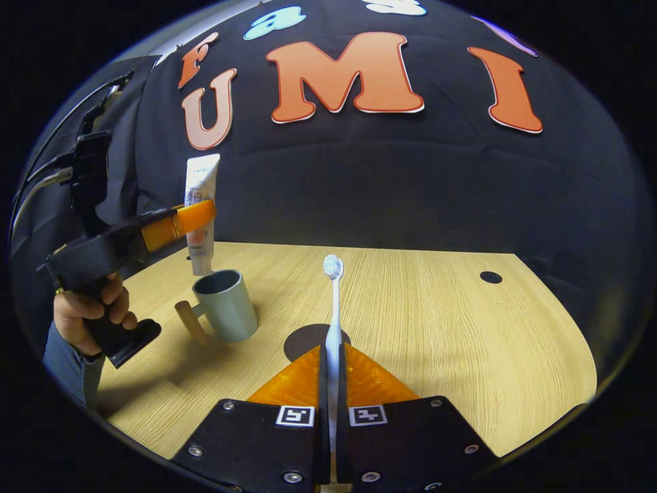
delta depth pixel (428, 226) vs the dark round disc located at (300, 342) (m)? 0.215 metres
Camera-wise, pixel (224, 170) or pixel (426, 113), which is closer? pixel (426, 113)
Is the gap between the camera and pixel (278, 344) smaller than 0.49 metres? Reply YES or NO. YES
Depth reading at pixel (236, 116) (m)? 0.485 metres
